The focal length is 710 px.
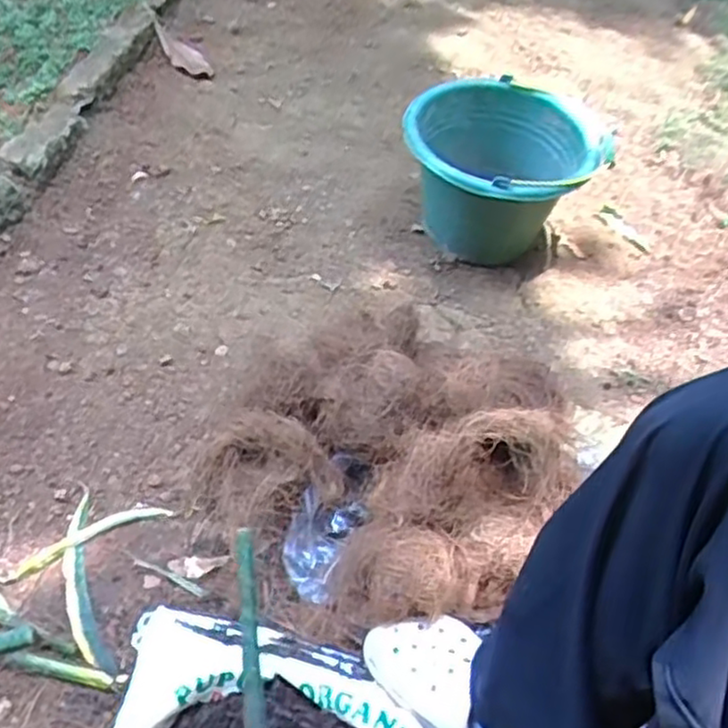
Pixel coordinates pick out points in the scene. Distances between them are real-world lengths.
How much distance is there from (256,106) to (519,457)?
3.188 ft

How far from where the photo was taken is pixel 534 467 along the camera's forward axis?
27.08 inches

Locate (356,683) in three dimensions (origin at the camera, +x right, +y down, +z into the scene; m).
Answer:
(-0.007, 0.309, 0.686)

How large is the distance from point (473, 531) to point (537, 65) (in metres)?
1.304

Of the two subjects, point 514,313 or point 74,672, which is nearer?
point 74,672

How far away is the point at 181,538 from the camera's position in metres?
0.779

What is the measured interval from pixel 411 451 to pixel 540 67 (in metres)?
1.267

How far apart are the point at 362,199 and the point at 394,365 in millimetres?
554

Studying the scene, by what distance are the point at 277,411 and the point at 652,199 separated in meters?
0.915

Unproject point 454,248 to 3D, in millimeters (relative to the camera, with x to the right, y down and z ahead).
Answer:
(147, -188, 1156)

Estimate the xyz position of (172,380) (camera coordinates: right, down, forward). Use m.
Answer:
(-0.253, 0.022, 0.941)

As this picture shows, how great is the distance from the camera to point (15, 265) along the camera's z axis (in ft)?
3.471

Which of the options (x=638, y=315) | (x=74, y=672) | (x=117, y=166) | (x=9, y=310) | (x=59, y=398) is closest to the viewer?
(x=74, y=672)

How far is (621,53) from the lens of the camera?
1705 millimetres

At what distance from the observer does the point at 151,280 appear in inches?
41.86

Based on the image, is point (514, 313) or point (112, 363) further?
point (514, 313)

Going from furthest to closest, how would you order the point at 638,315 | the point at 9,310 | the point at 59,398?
the point at 638,315, the point at 9,310, the point at 59,398

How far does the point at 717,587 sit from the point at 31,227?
1.073 m

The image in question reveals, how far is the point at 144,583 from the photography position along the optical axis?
74.8 centimetres

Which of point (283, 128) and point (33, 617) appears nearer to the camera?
point (33, 617)

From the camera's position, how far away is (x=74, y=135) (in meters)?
1.216

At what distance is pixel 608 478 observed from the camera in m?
0.443

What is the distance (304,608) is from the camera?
2.311 ft
